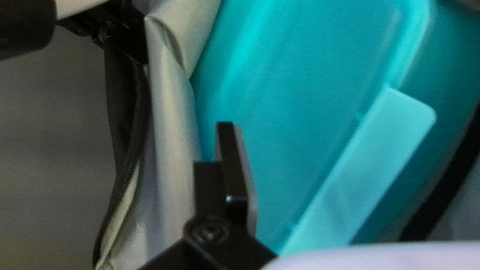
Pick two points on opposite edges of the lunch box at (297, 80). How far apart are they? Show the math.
True span ≈ 15.3 cm
Edges: (209, 40), (452, 151)
Span in pixels = sqrt((452 - 209)^2 + (151 - 40)^2) = 267 px
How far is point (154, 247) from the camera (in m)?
0.286
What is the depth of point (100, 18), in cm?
29.4
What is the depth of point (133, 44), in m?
0.306
